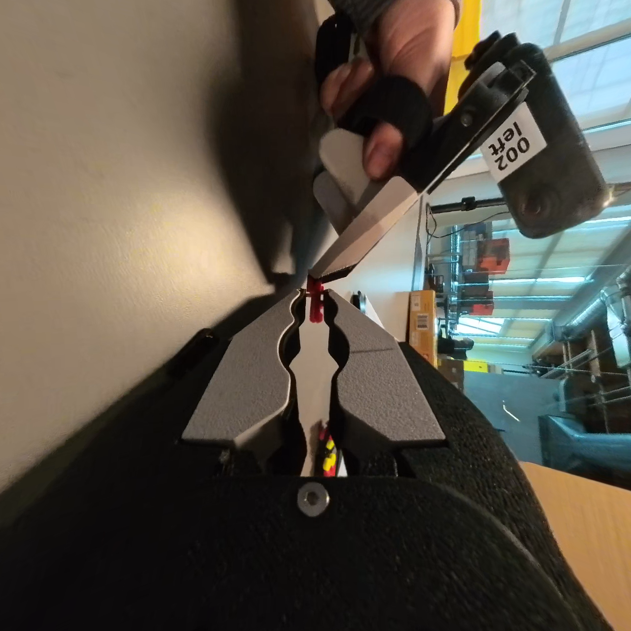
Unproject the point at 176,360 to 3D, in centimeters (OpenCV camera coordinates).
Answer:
(-4.8, 1.5, 9.2)

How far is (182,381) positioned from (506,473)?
0.086 meters

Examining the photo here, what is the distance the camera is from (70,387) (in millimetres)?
67

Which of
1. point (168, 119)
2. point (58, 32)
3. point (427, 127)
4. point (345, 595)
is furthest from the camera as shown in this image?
point (427, 127)

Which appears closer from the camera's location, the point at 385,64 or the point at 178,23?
the point at 178,23

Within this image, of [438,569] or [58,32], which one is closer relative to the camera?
[438,569]

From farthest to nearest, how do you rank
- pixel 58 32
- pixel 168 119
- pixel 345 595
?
pixel 168 119 → pixel 58 32 → pixel 345 595

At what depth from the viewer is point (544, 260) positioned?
14.138ft

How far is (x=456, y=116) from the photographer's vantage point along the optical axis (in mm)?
121

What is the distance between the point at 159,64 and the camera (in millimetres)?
84

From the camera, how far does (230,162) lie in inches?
4.37

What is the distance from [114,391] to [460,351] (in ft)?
14.337

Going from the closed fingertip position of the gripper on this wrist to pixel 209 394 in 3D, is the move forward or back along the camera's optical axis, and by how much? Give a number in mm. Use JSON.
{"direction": "back", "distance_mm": 77}

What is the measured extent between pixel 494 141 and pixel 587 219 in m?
0.076

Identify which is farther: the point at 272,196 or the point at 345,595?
the point at 272,196

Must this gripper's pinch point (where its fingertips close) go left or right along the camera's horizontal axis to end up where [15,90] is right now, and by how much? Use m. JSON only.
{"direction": "left", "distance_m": 0.065}

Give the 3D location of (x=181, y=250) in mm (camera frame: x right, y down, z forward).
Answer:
(-47, -23, 93)

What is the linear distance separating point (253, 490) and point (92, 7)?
0.124 metres

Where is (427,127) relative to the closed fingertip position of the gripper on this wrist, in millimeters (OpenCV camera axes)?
(55, -79, -23)

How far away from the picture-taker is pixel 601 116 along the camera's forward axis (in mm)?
2458

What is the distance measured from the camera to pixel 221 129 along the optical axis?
106 millimetres

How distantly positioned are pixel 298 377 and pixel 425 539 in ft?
0.401

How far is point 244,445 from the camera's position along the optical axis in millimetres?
64

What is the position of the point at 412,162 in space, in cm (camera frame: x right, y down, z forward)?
(4.6, -7.3, 12.6)

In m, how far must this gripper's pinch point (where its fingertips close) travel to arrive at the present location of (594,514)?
0.530

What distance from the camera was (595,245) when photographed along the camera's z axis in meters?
3.835

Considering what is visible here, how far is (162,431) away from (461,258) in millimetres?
4266
